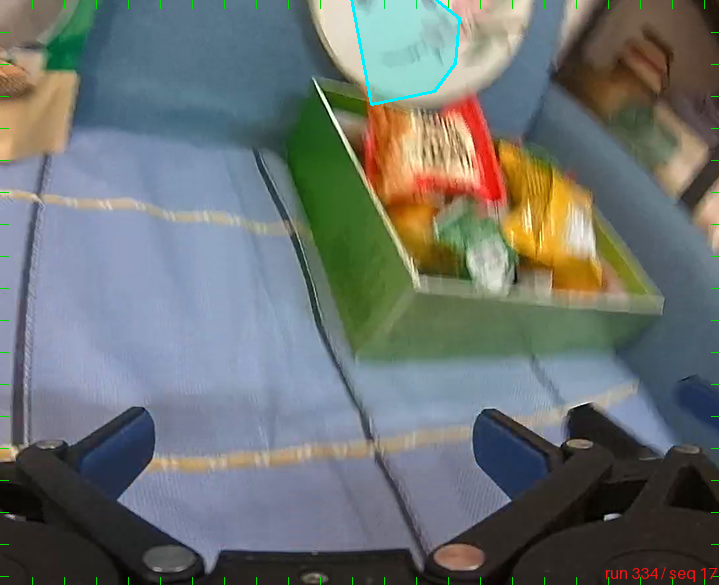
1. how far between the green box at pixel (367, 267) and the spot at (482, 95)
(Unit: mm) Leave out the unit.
281
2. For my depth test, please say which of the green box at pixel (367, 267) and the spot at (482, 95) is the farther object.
spot at (482, 95)
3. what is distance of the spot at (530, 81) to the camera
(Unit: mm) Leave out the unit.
469
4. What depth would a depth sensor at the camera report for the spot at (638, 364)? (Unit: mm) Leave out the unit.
397
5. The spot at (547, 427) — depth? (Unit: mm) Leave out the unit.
305
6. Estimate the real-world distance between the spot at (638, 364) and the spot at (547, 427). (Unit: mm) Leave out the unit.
161
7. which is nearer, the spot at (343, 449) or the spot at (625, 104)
spot at (343, 449)
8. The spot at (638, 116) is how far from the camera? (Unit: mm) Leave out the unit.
561
